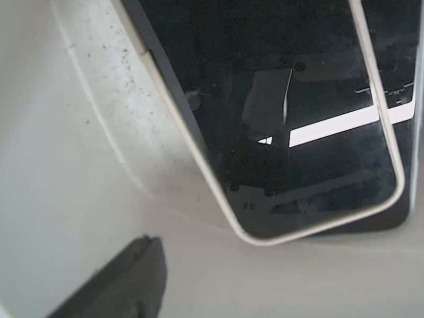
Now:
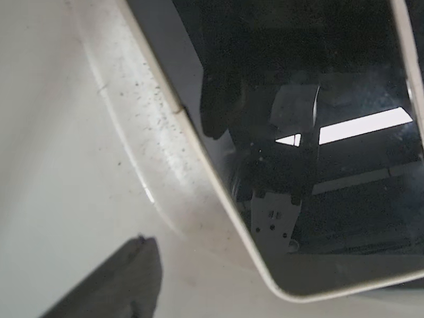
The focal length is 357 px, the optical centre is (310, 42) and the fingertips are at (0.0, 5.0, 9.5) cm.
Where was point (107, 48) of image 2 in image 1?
[73, 9]
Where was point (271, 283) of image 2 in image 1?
[238, 228]
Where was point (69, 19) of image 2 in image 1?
out of view
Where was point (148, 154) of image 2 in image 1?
[116, 116]
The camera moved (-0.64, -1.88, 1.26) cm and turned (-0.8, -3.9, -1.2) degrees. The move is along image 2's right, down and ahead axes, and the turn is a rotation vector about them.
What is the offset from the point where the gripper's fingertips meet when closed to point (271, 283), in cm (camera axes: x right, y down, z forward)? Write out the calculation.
In image 1: (238, 228)
Lens distortion: small
With the camera's turn undone = (238, 228) rotated by (0.8, 3.9, 1.2) degrees = (260, 218)
Disparity in y = 218 - 283 = -65 px
Pixels from centre = 218 - 42 = 176 px
Depth = (focal length * move down - pixels from centre * move ahead) / disparity = (357 * (-1.88) - 176 * 1.26) / (-65) = (-671.16 - 221.76) / (-65) = -892.92 / (-65) = 13.7 cm
Right of the camera: about -1.5 cm
Down from the camera: about 8.6 cm
Offset = (right, down, depth) - fingertips = (-1.5, 8.6, 13.7) - (0.0, 5.0, 9.5) = (-1.5, 3.6, 4.2) cm
If I closed now, would that point be between the fingertips? no
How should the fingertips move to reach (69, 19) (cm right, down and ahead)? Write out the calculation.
In image 1: out of view, so can't triangulate
Estimated depth: about 13.3 cm
Right of the camera = (x - centre x) * depth / focal length = (69 - 310) * 13.3 / 357 = -9.0 cm
Down from the camera = (y - centre y) * depth / focal length = (19 - 42) * 13.3 / 357 = -0.9 cm
Offset = (right, down, depth) - fingertips = (-9.0, -0.9, 13.3) - (0.0, 5.0, 9.5) = (-9.0, -5.9, 3.8) cm
If I closed now, would that point be between the fingertips? no
